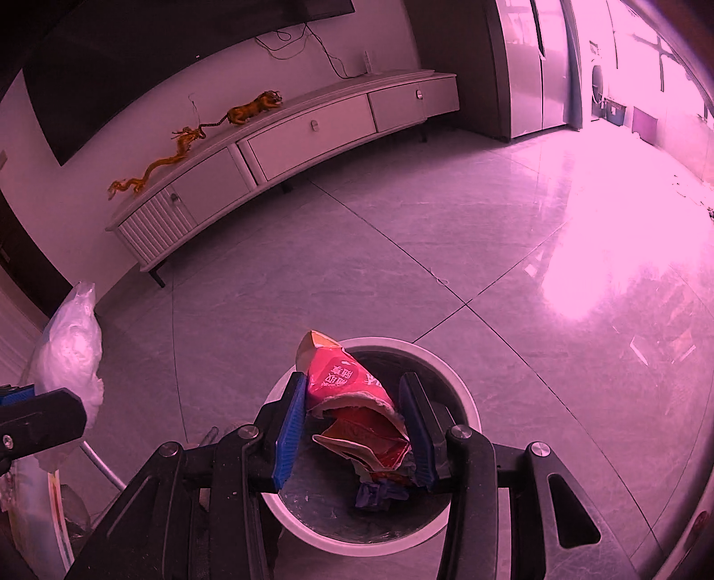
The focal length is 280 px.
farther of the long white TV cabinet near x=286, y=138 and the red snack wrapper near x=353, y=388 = the long white TV cabinet
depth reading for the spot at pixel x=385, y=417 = 10.6 centimetres
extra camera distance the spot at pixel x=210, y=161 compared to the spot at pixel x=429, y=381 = 53.6 centimetres
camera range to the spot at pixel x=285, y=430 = 8.4 centimetres
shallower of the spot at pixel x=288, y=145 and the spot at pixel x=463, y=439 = the spot at pixel x=463, y=439
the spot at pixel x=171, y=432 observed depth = 60.2 centimetres
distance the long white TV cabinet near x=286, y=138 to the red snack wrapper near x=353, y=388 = 113.7 centimetres
